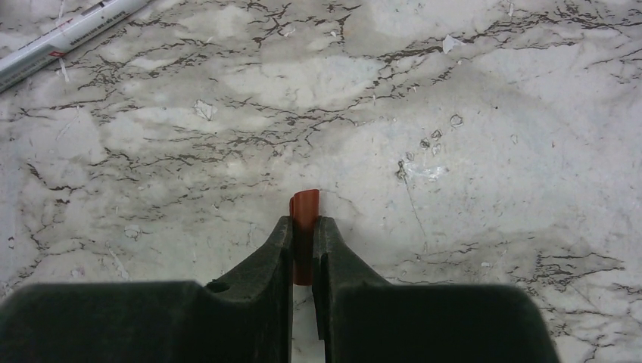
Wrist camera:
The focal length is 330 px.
Q: How far from the camera would you say the spot at (38,208) is? Give it in centimeters. A rough figure will do. Tell me briefly.
A: The camera is 16 cm from the spot at (38,208).
Q: How distant is the spot at (363,147) from the spot at (104,215)? Give it in centimeters. A rough figure will do. Tell me briefly.
A: It's about 13 cm.
Q: Can you tell how far the spot at (356,248) is from the camera? Give it in centimeters. A rough figure will do. Tell me briefly.
A: I'd estimate 15 cm.
Q: Is the spot at (328,119) less than 7 cm from the camera?
A: No.
Q: How far off is the spot at (356,248) from the spot at (38,208)? Give it in centimeters. A rough figure will do. Tell me briefly.
A: Close to 16 cm.
Q: If I'm looking through this camera, how far away is the spot at (378,180)? Give it in centimeters. A rough figure will do. Tell me briefly.
A: I'd estimate 15 cm.
Q: Let me know the depth of the spot at (104,215). Give it in centimeters. A rough figure will do. Tell me briefly.
A: Looks like 16 cm.
Q: How far apart, point to point, are the spot at (328,119) and the spot at (378,180)? Give it in centimeters. A rough figure will do. Tell me briefly.
A: About 4 cm.
